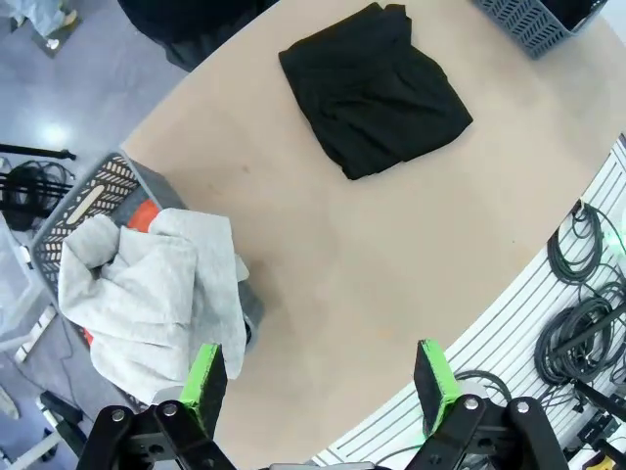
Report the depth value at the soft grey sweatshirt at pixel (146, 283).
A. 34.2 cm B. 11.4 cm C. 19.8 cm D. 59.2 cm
A. 34.2 cm
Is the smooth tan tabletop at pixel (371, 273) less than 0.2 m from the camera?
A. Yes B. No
B. No
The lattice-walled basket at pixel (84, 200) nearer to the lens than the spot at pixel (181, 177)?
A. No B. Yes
B. Yes
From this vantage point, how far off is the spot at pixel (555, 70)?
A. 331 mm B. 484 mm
B. 484 mm
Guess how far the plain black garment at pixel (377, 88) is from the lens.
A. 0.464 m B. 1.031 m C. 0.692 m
A. 0.464 m
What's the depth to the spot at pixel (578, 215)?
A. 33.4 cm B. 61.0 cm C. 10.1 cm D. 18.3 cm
B. 61.0 cm
